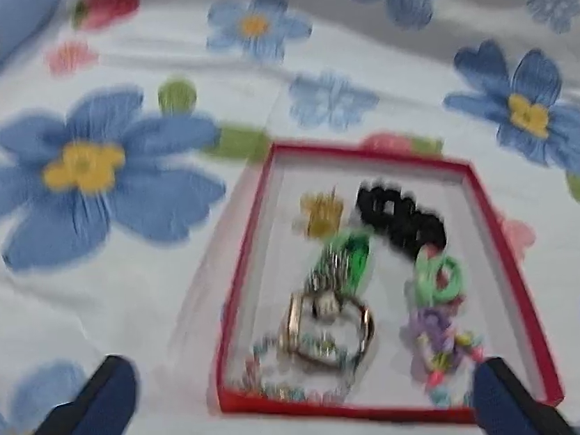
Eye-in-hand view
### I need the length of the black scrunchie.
Approx. 3.6 inches

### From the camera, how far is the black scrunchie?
Approx. 15.2 inches

